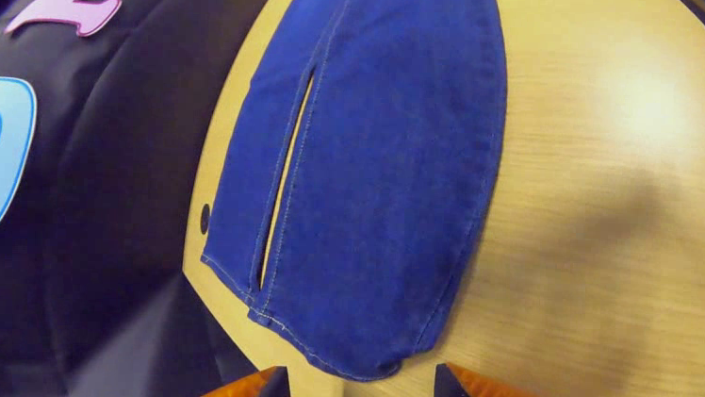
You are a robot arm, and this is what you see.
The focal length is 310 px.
What's the straight distance from the jeans at (378, 146) over to the worktop at (605, 204)? 0.139 m.
Say how far the spot at (469, 228) is from the spot at (354, 55). 0.203 m.
how far the spot at (576, 231) from the spot at (249, 212) 0.304 m.
From this vantage point, how far off is the jeans at (378, 146)? 0.194 m.
What's the 3D distance the spot at (249, 255) to the spot at (337, 328)? 0.156 m.
How far into the scene is the worktop at (605, 204), counting from the camera? 0.095 m.
Could you figure out which of the spot at (401, 344) and the spot at (249, 255) is farther away? The spot at (249, 255).
Please identify which of the spot at (337, 328) and the spot at (576, 231) is nearest the camera. The spot at (576, 231).
